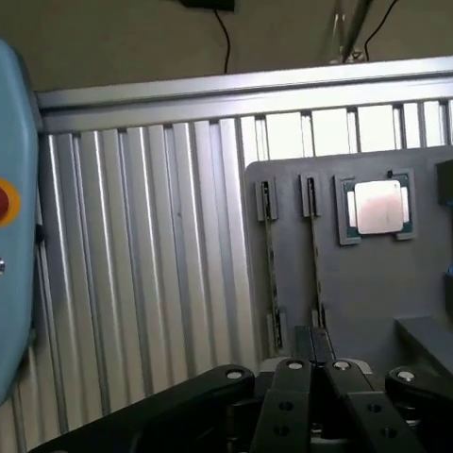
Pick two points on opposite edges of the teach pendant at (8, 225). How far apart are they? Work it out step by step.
Real span ≈ 27.4 cm
Opposite edges: (8, 46), (8, 392)
Span in the image = 392 − 46 = 346 px
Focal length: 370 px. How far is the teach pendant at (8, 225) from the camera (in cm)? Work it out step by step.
Distance from the camera = focal length × real span ÷ span in the image = 370 × 27.4 ÷ 346 = 29.3 cm
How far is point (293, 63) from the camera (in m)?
1.162
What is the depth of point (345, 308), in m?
0.318
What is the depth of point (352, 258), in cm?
31.7
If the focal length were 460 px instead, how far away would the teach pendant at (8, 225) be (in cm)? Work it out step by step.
Distance from the camera = focal length × real span ÷ span in the image = 460 × 27.4 ÷ 346 = 36.4 cm
